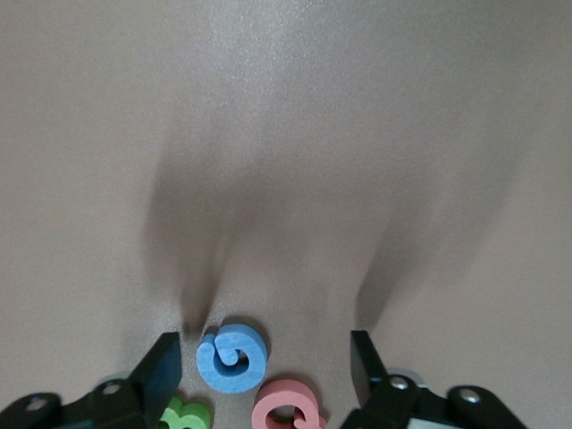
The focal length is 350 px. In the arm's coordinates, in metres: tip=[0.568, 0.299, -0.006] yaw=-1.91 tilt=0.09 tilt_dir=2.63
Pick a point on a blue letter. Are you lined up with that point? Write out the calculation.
Blue letter: at (232, 357)
Where the gripper would land: (265, 341)
Gap right in the picture ≈ -0.014 m
Gap up in the picture ≈ -0.004 m
Picture right, in the arm's axes = (cos(yaw), sin(yaw)) = (cos(-1.91), sin(-1.91)) = (-0.333, -0.943)
Picture up, in the arm's axes = (-sin(yaw), cos(yaw)) = (0.943, -0.333)
Move = gap right × picture right + gap up × picture up = -0.014 × (-0.333, -0.943) + (-0.004) × (0.943, -0.333) = (0.001, 0.015) m
Target = tip + move = (0.568, 0.299) + (0.001, 0.015) = (0.569, 0.314) m
Distance to move = √(0.001² + 0.015²) = 0.015 m
Lined up (within 0.02 m)? 0.015 < 0.02, so yes
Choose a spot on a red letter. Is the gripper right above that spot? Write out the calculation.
Red letter: at (288, 412)
Where the gripper would land: (265, 341)
Gap right in the picture ≈ 0.011 m
Gap up in the picture ≈ -0.037 m
Picture right, in the arm's axes = (cos(yaw), sin(yaw)) = (cos(-1.91), sin(-1.91)) = (-0.333, -0.943)
Picture up, in the arm's axes = (-sin(yaw), cos(yaw)) = (0.943, -0.333)
Move = gap right × picture right + gap up × picture up = 0.011 × (-0.333, -0.943) + (-0.037) × (0.943, -0.333) = (-0.039, 0.002) m
Target = tip + move = (0.568, 0.299) + (-0.039, 0.002) = (0.529, 0.301) m
Distance to move = √((-0.039)² + 0.002²) = 0.039 m
Lined up (within 0.02 m)? 0.039 ≥ 0.02, so no
